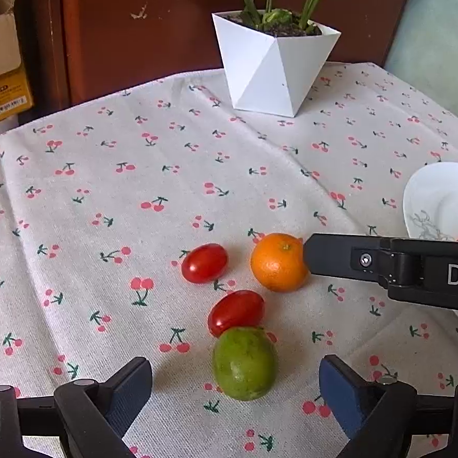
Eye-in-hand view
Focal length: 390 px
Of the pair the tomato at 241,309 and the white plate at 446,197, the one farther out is the white plate.
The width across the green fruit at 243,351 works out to 2.7 cm.
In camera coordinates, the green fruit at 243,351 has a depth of 15.8 cm.
